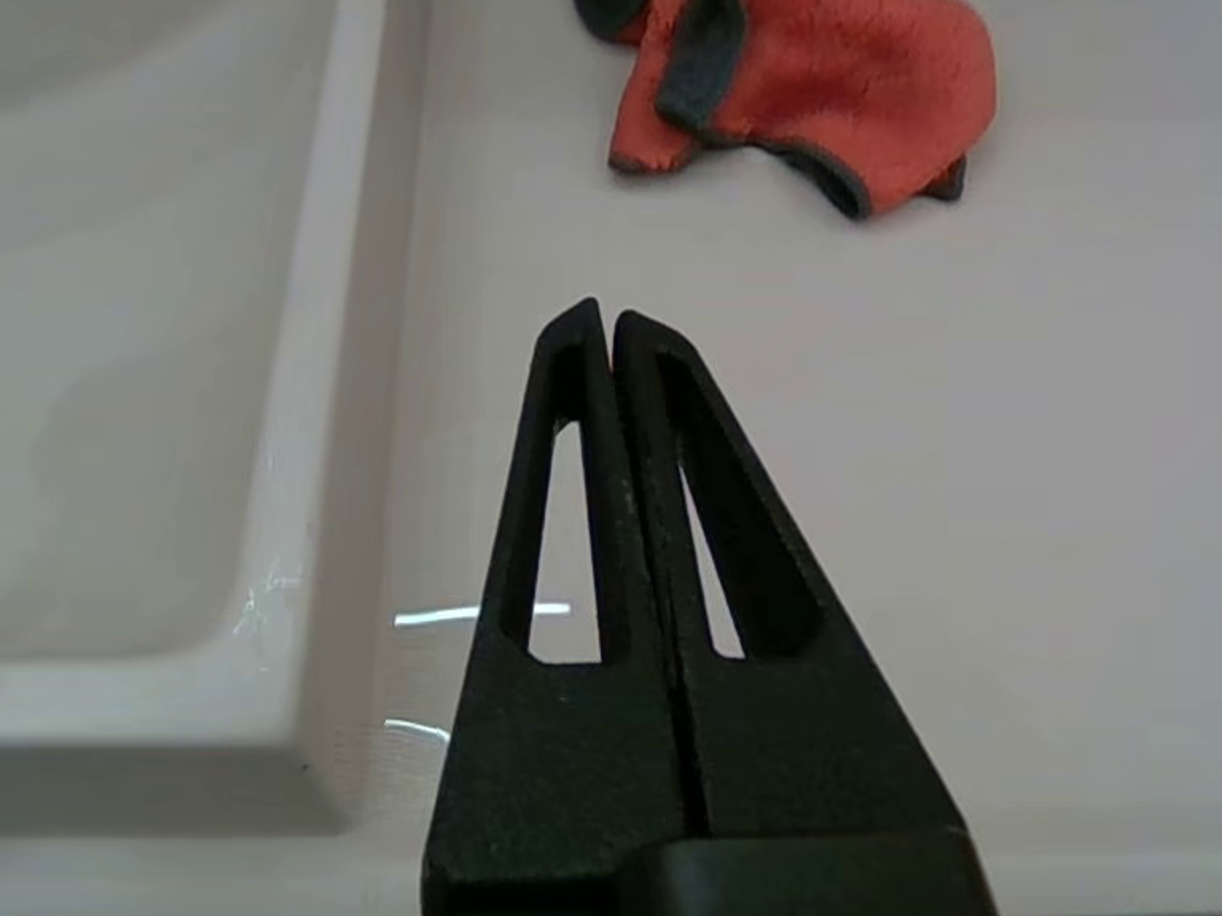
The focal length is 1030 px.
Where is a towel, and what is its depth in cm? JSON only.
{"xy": [794, 59], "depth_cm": 31.9}
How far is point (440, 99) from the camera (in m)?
0.37
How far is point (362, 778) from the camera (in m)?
0.24
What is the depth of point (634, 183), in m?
0.34
